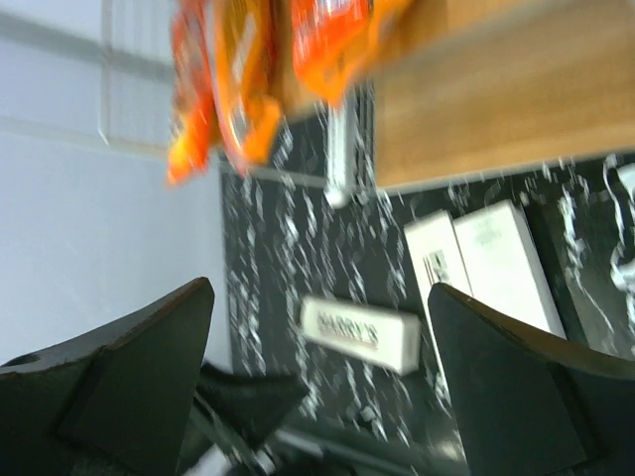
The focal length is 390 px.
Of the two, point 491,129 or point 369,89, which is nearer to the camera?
point 491,129

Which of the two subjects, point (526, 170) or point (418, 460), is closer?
point (526, 170)

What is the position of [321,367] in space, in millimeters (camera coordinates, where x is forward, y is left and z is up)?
(569, -1, -184)

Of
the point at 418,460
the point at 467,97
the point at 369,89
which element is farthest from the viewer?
the point at 369,89

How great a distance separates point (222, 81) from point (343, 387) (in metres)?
0.437

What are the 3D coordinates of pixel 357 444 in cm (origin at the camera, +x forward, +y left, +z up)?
(52.2, -4.9, -27.4)

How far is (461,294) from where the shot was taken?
4.95 inches

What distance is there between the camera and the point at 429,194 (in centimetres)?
43.6

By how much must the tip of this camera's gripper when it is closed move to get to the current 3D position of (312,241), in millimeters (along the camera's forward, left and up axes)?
(442, 13, 20)

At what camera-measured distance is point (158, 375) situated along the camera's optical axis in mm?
102

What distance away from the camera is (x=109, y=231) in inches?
28.64

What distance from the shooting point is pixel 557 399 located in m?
0.068

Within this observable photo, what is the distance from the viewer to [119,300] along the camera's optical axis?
2.375 ft

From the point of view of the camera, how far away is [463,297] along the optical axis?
0.121 meters

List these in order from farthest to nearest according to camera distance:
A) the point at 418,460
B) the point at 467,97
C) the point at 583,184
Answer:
the point at 418,460 > the point at 467,97 > the point at 583,184

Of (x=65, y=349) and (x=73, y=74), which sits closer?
(x=65, y=349)

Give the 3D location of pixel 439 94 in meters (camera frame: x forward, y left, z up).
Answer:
(0.413, -0.126, 0.158)

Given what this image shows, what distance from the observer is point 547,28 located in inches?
13.09

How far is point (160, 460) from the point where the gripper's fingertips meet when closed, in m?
0.073

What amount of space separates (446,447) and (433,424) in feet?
0.084

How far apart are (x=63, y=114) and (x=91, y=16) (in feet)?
0.591

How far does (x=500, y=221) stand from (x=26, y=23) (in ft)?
2.716

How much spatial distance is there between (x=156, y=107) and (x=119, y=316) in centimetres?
43.3

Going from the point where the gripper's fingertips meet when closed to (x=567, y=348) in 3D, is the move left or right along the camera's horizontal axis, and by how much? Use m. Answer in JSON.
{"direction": "right", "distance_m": 0.054}

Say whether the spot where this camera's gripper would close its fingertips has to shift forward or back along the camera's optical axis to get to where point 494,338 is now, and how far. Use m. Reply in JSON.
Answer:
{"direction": "back", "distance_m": 0.057}

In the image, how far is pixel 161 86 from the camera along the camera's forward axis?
2.696ft

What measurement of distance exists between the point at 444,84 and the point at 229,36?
0.268m
